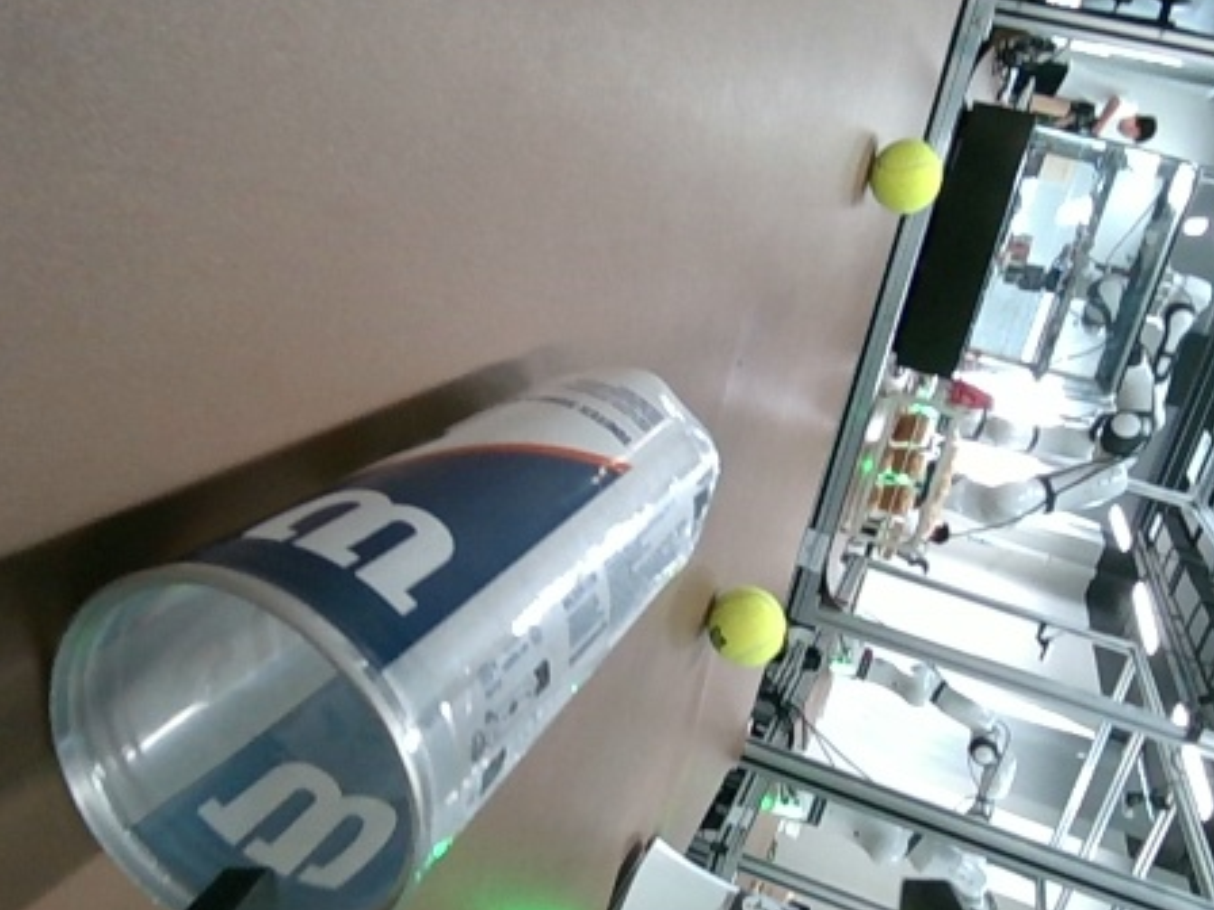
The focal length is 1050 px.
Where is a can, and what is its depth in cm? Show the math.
Pixel: (302, 702)
Edges: (333, 491), (479, 805)
Size in pixels = √((479 − 333)² + (805 − 491)²) = 346 px
Actual size ≈ 6.8 cm
Depth = focal length × actual size / size in pixels = 1050 × 6.8 / 346 = 20.6 cm
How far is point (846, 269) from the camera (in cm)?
104.9
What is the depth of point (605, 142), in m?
0.35
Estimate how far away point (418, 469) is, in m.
0.23
